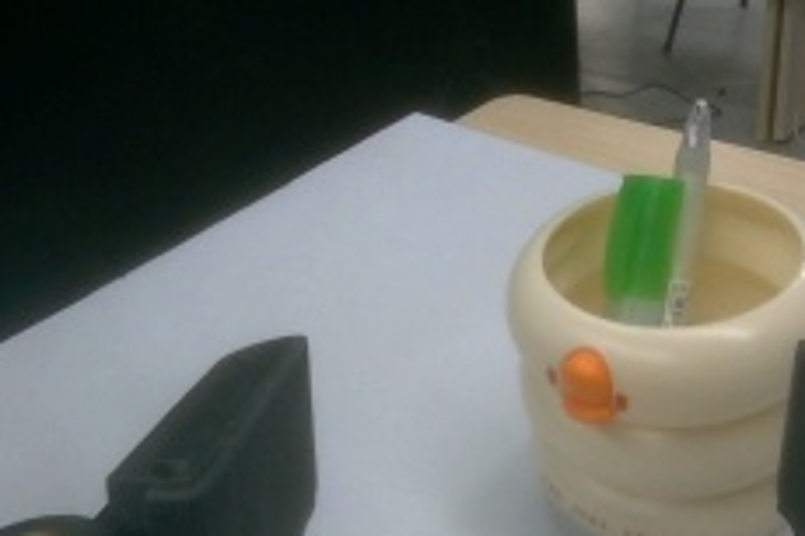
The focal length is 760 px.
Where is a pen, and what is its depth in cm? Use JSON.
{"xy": [694, 155], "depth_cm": 25.0}
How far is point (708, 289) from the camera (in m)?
0.274
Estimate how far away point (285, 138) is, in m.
1.042
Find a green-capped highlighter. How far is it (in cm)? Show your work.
Position in the image: (652, 194)
Edge pixels: (607, 243), (672, 254)
Size in the image = sqrt((672 - 607)^2 + (254 - 243)^2) = 66 px
Real size: about 2.1 cm
Distance = focal length * real size / size in the image = 760 * 2.1 / 66 = 24.2 cm
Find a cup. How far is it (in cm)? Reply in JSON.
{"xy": [656, 401], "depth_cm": 20.5}
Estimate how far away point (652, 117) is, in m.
1.960
